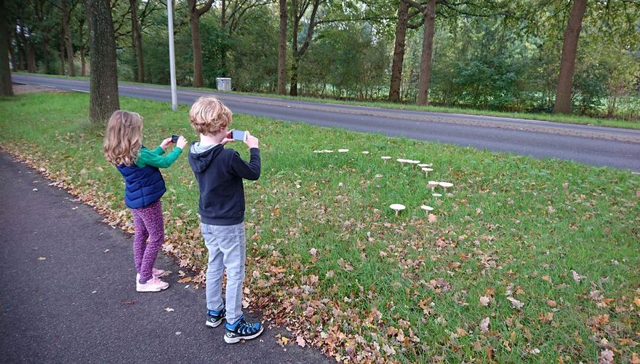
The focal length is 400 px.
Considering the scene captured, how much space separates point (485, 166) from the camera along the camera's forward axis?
771 cm

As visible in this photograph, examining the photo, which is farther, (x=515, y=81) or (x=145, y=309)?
(x=515, y=81)

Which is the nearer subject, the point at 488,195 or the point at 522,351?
the point at 522,351

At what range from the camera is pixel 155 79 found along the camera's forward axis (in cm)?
3762

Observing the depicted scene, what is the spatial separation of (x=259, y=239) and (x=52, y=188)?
4916 mm

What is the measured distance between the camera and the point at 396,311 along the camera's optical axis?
3459mm

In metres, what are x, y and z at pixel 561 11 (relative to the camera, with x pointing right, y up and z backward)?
(12.20, 8.63, -20.11)

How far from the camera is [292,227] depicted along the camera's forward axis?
5.22 m

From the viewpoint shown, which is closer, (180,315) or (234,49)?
(180,315)

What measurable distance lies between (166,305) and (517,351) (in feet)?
9.77

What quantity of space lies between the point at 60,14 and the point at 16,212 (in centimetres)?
4931

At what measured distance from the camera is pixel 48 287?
3.95 meters

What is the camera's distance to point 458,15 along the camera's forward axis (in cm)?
2406

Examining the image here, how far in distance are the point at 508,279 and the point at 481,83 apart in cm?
2358

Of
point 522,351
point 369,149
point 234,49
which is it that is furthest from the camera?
point 234,49

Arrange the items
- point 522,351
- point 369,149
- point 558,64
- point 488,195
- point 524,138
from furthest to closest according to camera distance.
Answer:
1. point 558,64
2. point 524,138
3. point 369,149
4. point 488,195
5. point 522,351

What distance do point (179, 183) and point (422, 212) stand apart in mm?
4344

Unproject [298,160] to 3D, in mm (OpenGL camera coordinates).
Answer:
(-441, 441, -8164)

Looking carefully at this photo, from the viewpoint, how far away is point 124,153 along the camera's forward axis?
3.51 metres

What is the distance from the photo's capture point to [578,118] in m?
15.7

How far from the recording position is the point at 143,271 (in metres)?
3.91

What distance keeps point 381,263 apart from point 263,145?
19.7 ft

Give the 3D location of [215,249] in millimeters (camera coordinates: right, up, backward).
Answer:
(-840, -542, -3199)
